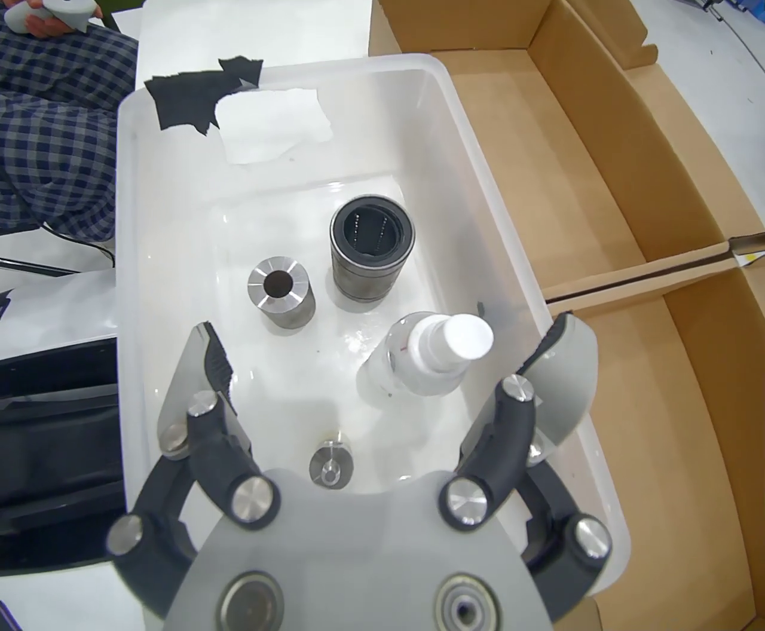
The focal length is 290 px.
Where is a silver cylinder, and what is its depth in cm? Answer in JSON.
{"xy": [280, 290], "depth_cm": 18.6}
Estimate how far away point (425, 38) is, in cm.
29.9
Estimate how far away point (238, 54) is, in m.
0.301
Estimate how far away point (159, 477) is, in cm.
7.6
